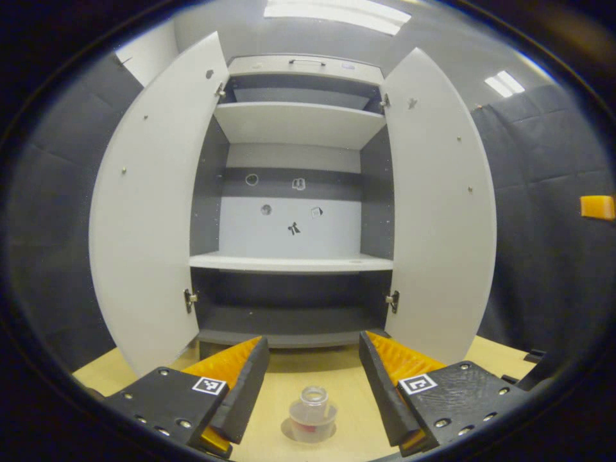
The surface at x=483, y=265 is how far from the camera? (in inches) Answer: Approximately 8.0 in.
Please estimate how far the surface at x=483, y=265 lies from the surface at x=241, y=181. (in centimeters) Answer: Around 71.5 cm.
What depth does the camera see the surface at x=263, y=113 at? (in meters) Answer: 0.493 m.
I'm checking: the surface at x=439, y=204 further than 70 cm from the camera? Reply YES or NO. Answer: NO
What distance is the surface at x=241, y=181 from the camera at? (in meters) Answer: I'd estimate 0.673 m.
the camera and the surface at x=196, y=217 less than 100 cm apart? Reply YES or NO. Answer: YES
